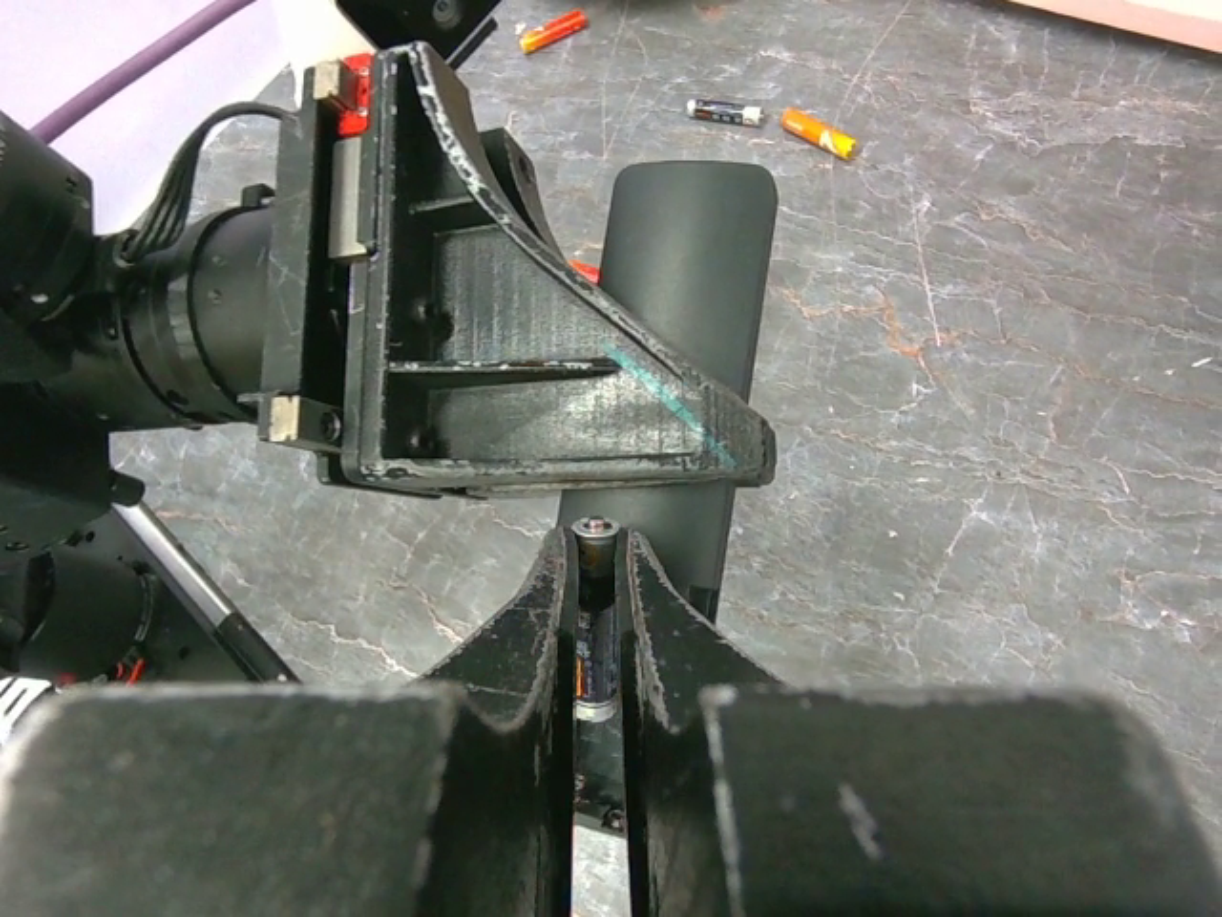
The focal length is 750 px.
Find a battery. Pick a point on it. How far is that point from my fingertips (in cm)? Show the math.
Where the fingertips would meet: pixel (596, 551), depth ≈ 14.9 cm
Battery: pixel (596, 698), depth ≈ 14.3 cm
Forward = object depth - fingertip depth = 14.3 - 14.9 = -0.6 cm
Right of the fingertips ≈ 0.0 cm
Down from the fingertips ≈ 2.7 cm
Total distance = √(forward² + right² + down²) = √((-0.6)² + 0.0² + 2.7²) = 2.8 cm
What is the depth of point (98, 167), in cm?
52.4
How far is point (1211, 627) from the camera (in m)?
0.274
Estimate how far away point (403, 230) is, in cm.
16.5
